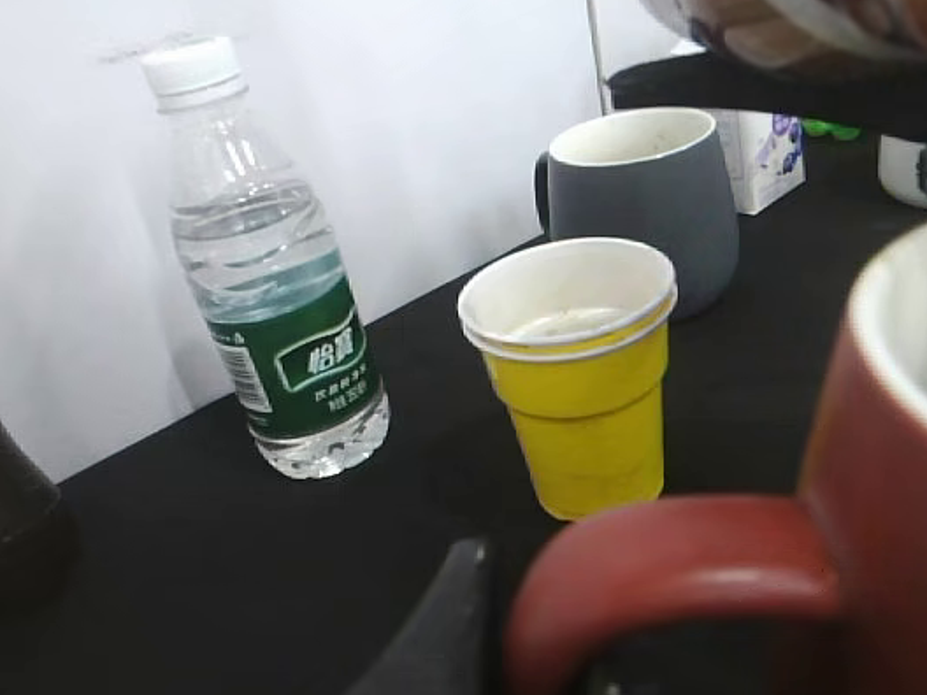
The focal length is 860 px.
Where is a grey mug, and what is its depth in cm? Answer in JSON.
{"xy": [641, 200], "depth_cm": 39.6}
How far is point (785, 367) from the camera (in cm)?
37.3
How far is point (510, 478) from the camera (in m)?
0.341
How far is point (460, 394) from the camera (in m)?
0.403
